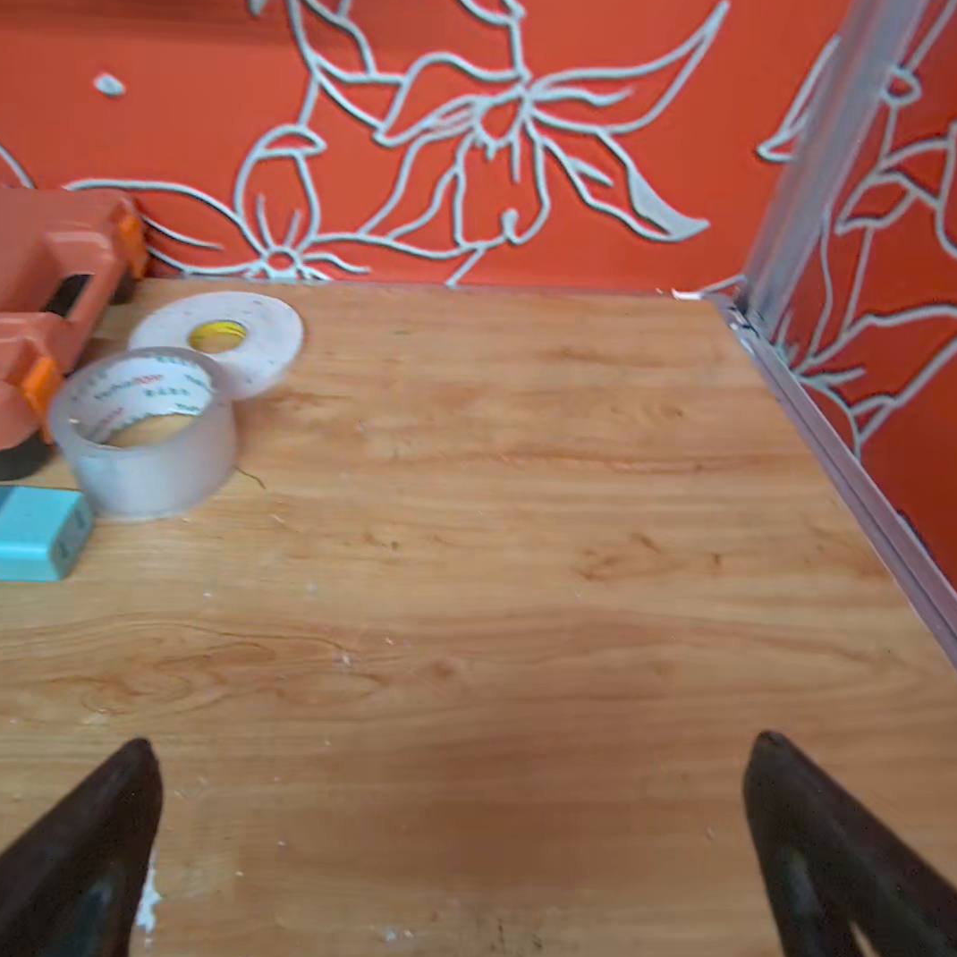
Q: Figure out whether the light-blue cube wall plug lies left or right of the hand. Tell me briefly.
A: Going by the photo, left.
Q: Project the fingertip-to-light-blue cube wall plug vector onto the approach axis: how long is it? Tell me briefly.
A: Something like 176mm.
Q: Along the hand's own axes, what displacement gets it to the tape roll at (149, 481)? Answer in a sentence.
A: You'd move 169mm left, 83mm down and 215mm forward.
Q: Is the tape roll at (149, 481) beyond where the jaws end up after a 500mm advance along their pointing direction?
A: Nope
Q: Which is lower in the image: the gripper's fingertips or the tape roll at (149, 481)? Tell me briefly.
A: The gripper's fingertips are lower in the image.
